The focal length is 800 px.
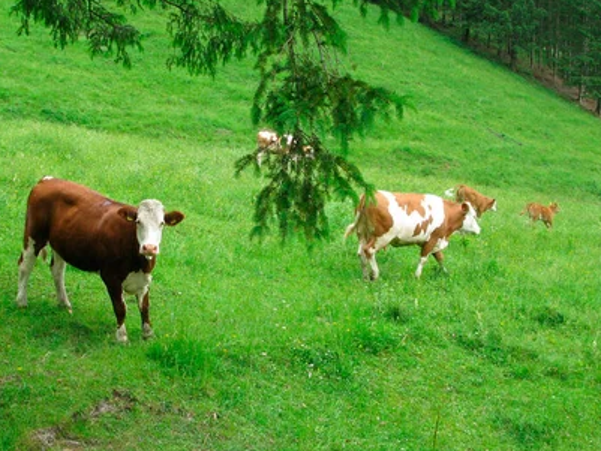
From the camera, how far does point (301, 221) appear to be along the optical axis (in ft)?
20.0

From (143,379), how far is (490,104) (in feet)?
124

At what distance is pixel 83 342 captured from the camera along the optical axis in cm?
866

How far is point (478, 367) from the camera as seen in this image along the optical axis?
10200 millimetres

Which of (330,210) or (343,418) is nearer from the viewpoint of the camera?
(343,418)

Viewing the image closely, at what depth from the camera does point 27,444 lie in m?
6.46

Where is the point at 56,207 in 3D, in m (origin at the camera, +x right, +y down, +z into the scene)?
(-2.94, -0.21, 9.44)

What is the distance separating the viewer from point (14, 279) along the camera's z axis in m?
10.3

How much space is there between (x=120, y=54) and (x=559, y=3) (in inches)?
2076

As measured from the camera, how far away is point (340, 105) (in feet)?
18.2

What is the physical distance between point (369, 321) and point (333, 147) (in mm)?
4712

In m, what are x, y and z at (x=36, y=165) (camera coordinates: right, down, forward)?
(-5.59, -1.27, 16.59)

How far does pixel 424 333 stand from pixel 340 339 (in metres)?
1.50

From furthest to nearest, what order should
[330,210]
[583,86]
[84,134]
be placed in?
[583,86] → [84,134] → [330,210]

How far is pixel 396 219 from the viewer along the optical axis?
13732 millimetres

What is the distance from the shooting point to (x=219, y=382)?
8.27 metres

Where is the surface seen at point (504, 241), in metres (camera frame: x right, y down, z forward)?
(4.43, 0.35, 17.73)

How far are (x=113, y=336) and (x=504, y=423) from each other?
14.5 feet

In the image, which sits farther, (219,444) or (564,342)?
(564,342)

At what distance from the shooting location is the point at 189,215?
15205 millimetres

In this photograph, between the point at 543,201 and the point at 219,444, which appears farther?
the point at 543,201

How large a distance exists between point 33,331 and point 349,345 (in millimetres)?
3742

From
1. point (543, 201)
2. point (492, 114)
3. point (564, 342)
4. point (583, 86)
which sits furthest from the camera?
point (583, 86)
